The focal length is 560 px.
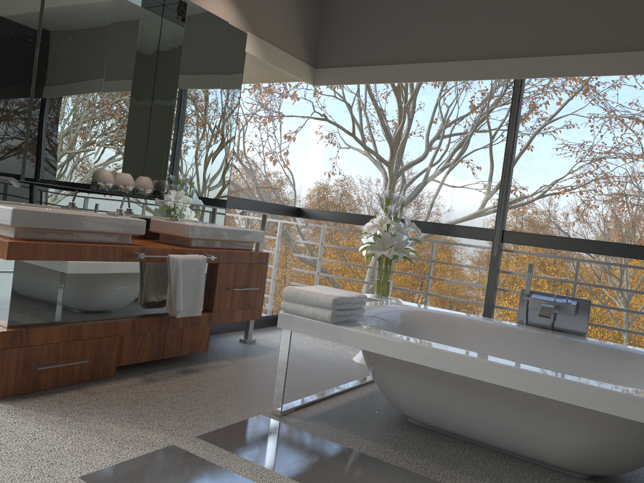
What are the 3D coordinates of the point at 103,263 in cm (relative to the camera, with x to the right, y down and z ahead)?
(-114, 15, 291)

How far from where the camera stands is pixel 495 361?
221 cm

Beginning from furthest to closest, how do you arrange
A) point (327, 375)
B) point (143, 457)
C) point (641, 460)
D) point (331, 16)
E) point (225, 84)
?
point (331, 16), point (225, 84), point (327, 375), point (641, 460), point (143, 457)

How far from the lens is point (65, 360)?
2.74 m

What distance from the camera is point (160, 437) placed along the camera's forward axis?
2.30m

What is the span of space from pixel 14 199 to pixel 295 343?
229cm

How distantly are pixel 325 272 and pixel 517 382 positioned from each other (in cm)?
1599

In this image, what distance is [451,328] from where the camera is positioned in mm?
3427

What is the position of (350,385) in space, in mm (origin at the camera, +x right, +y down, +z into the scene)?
(171, 896, 3334)

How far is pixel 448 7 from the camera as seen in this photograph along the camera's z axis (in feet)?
14.3

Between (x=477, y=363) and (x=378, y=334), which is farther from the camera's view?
(x=378, y=334)

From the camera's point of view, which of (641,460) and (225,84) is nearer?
(641,460)

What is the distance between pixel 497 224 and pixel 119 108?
108 inches

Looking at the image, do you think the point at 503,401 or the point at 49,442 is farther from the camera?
the point at 503,401

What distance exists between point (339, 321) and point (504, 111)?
436 centimetres

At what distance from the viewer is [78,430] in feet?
7.43

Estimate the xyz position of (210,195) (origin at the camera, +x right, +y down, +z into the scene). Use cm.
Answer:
(-82, -29, 408)

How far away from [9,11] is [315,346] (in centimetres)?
295

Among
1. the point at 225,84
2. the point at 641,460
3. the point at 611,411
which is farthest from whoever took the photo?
the point at 225,84

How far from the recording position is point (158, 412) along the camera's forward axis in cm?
257

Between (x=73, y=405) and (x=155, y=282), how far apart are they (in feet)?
2.86

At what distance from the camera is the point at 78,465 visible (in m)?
1.97

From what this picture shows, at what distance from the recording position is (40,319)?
2658 millimetres
